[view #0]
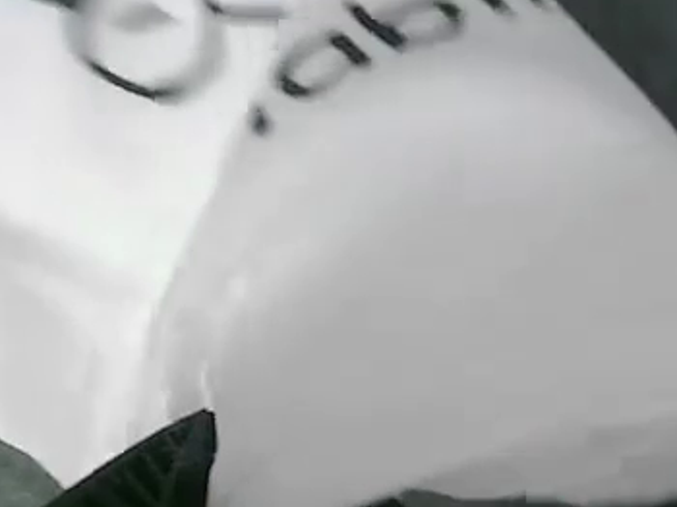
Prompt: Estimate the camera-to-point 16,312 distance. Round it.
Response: ~20 cm

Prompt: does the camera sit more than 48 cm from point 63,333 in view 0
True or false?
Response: False

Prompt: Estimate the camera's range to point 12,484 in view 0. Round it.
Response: ~21 cm

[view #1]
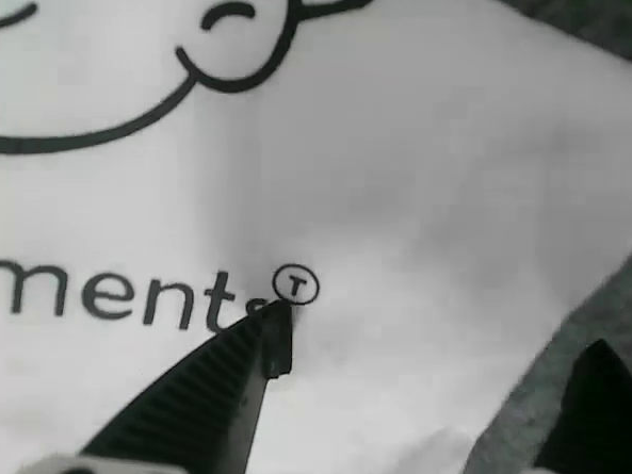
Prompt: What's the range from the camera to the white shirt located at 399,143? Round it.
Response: ~12 cm

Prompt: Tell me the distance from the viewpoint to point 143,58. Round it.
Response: ~12 cm

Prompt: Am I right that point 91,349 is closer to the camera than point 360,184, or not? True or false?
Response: False

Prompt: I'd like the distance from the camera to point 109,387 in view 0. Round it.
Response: ~20 cm

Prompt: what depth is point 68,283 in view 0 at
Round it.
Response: ~19 cm

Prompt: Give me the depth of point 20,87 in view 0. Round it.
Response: ~18 cm

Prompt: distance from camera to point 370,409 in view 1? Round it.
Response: ~16 cm

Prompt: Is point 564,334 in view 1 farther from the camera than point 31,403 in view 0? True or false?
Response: False

